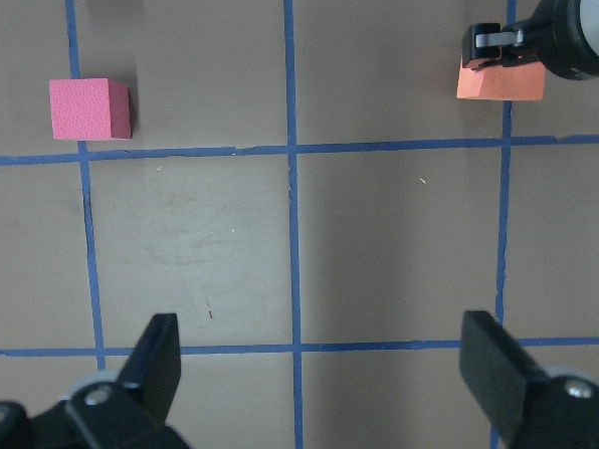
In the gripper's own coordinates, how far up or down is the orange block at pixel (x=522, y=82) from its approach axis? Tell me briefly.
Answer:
You'd move 9.4 cm up.
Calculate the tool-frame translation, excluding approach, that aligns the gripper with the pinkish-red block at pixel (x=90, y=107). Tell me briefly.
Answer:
It's 21.4 cm left and 7.1 cm up.
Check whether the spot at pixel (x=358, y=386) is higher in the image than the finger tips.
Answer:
No.
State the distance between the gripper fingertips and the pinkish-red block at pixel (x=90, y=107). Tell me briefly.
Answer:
About 39.7 cm from the pinkish-red block at pixel (x=90, y=107).
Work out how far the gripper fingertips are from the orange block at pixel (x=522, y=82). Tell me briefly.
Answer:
Around 39.2 cm to the orange block at pixel (x=522, y=82).
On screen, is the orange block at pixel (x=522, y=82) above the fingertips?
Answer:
Yes.
